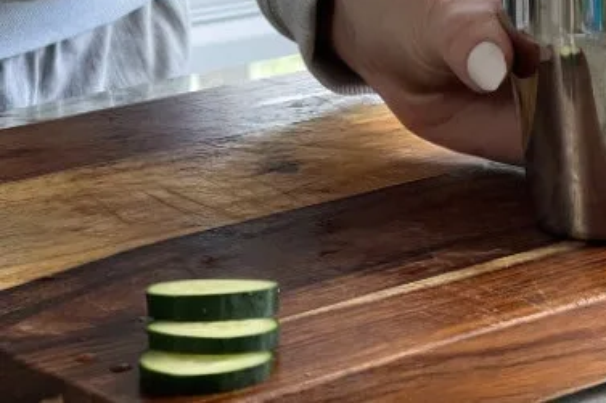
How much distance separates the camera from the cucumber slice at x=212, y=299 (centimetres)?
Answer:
104.6
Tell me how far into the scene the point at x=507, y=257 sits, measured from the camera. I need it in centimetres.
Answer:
113.8
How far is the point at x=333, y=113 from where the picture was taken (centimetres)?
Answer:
137.3
